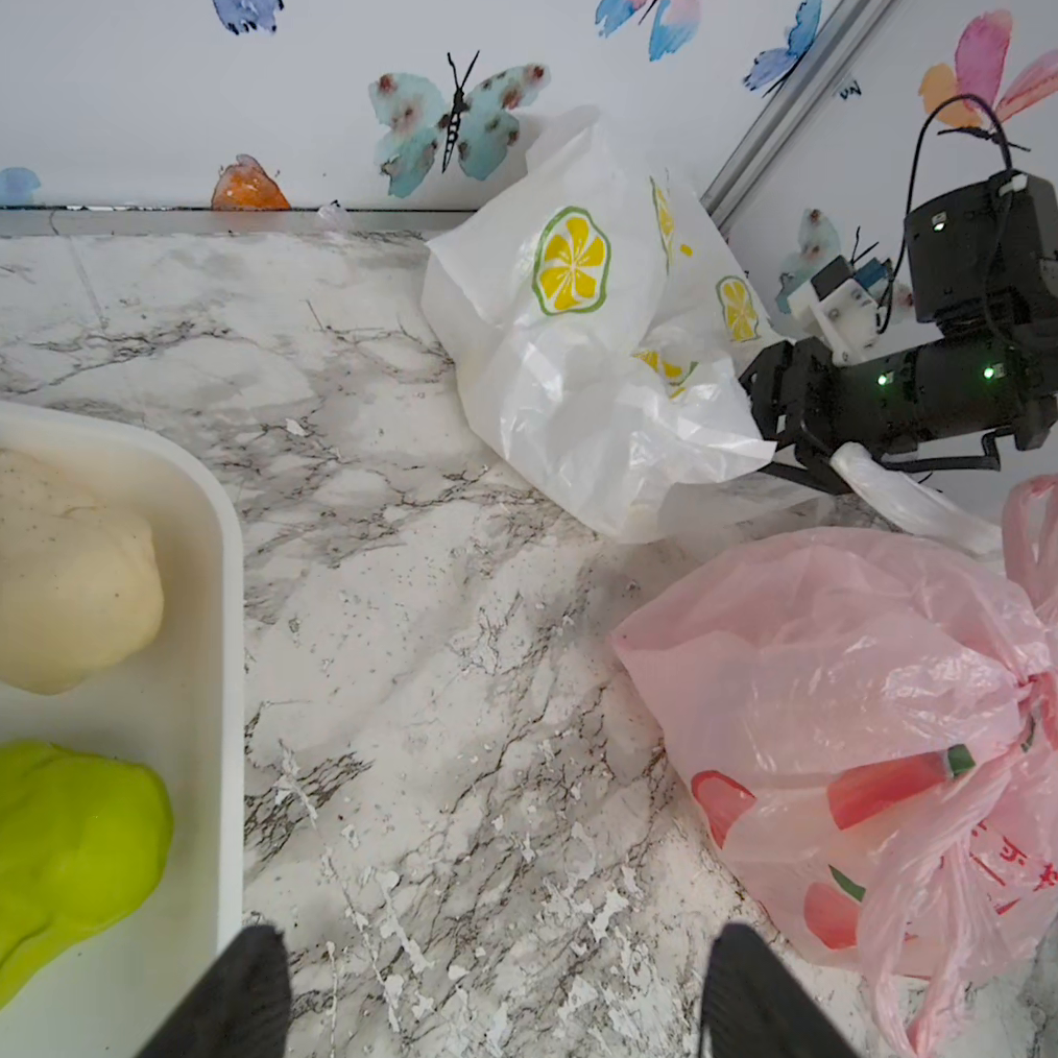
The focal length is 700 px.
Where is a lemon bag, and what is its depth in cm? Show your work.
Location: (570, 373)
Endpoints: (488, 202), (728, 482)
Apparent size = √((728 - 488)² + (482 - 202)²) = 369 px
Actual size ≈ 22.2 cm
Distance = focal length × actual size / apparent size = 700 × 22.2 / 369 = 42.1 cm
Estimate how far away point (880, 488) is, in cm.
39.5
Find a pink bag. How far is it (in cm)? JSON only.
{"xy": [873, 696], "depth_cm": 31.5}
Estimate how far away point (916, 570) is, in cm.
34.3
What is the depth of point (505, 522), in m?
0.45
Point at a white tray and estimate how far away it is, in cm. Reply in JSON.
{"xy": [222, 587], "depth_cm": 27.8}
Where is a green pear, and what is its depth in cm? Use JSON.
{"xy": [40, 860], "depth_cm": 21.8}
